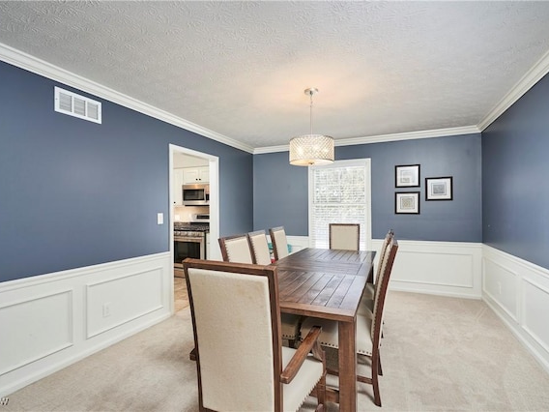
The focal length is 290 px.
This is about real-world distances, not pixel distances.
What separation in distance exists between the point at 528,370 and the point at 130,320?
3.58 m

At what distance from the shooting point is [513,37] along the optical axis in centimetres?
206

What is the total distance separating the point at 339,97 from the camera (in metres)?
3.07

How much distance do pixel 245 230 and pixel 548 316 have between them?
4115 millimetres

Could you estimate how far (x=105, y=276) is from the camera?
2771 millimetres

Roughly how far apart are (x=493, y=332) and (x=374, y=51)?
3045 millimetres

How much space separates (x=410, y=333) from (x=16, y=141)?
3.91 meters

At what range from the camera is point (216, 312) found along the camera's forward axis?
129 cm

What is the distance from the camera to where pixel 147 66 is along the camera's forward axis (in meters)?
2.34

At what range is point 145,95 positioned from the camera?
2965 mm

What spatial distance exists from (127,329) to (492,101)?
460cm

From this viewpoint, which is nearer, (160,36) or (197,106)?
(160,36)

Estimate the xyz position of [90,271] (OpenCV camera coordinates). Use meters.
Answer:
(-1.68, 0.59, 2.62)

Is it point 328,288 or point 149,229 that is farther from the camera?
point 149,229

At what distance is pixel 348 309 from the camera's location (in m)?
1.66

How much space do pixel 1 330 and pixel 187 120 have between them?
9.21 ft

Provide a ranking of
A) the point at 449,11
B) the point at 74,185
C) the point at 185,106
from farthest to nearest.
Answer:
the point at 185,106 → the point at 74,185 → the point at 449,11

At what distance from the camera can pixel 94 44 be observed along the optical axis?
2.01 metres

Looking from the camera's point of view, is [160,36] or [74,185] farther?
[74,185]

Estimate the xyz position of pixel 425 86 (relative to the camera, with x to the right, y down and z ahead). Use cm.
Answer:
(143, -114, 285)

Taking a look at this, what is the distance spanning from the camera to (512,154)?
3221 mm

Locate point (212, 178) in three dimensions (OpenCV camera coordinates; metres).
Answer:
(-1.00, -0.44, 4.66)

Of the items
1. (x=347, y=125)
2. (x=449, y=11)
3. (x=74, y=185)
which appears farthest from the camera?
(x=347, y=125)
